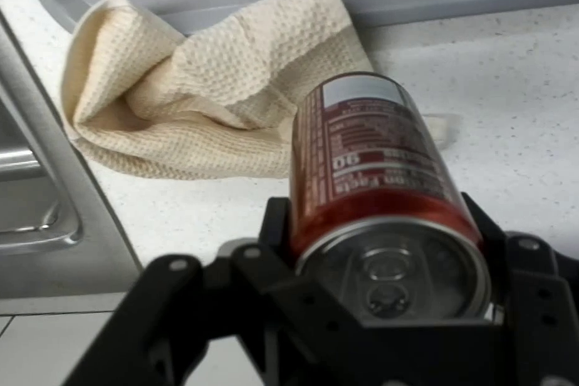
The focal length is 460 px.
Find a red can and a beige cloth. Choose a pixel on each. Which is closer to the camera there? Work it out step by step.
Red can: pixel (385, 239), depth ~ 12.7 cm
Beige cloth: pixel (179, 101), depth ~ 33.0 cm
Comparison: 12.7 < 33.0
Closer: red can
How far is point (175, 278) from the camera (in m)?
0.11
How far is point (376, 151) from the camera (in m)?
0.14
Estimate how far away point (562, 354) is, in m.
0.08
